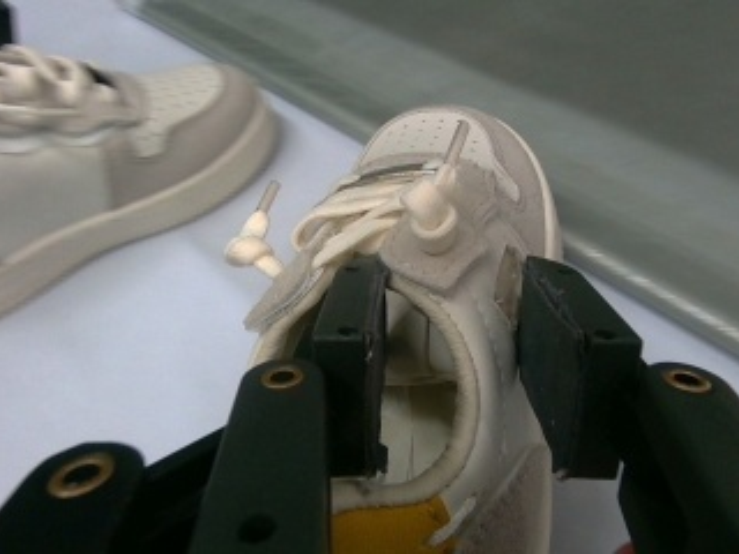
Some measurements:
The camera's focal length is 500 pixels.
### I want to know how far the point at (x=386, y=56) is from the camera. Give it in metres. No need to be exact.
0.26 metres

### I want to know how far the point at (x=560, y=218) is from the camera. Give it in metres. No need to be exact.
0.18 metres

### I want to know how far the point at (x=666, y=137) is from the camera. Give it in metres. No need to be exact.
0.20 metres

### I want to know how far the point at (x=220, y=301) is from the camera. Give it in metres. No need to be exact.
0.19 metres

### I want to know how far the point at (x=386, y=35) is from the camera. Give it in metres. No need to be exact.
0.28 metres

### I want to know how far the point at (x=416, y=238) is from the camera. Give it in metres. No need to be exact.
0.09 metres

